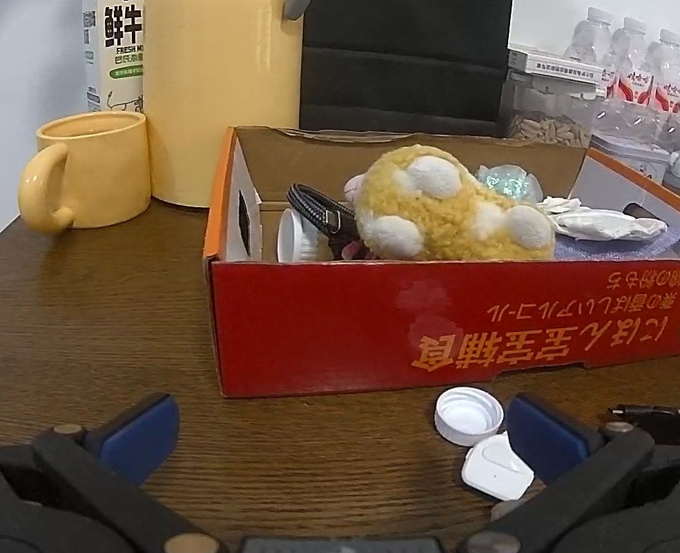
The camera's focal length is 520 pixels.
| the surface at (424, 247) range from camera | 23.4 cm. |
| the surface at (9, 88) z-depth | 59.1 cm. |
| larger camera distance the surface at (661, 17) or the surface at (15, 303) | The surface at (661, 17). |
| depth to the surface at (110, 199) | 37.6 cm. |
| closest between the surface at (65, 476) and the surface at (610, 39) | The surface at (65, 476). |
